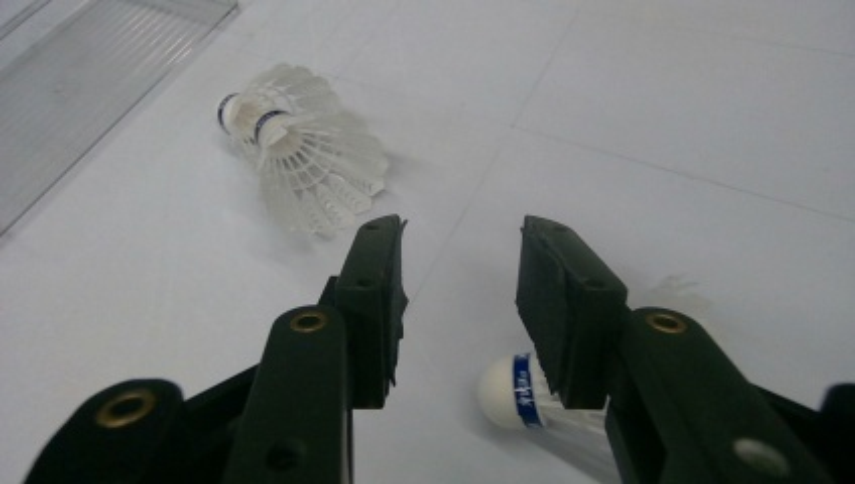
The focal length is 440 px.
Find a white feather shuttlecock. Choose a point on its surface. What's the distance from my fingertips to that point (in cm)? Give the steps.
Where the fingertips would meet: pixel (461, 267), depth: about 11.2 cm
White feather shuttlecock: pixel (313, 152), depth: about 25.0 cm
Forward = object depth - fingertip depth = 25.0 - 11.2 = 13.8 cm
Right of the fingertips: about -7.3 cm
Down from the fingertips: about -5.8 cm
Distance = sqrt(forward^2 + right^2 + down^2) = sqrt(13.8^2 + (-7.3)^2 + (-5.8)^2) = 16.7 cm
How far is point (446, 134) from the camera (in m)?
0.244
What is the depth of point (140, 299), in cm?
22.5
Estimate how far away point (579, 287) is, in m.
0.075
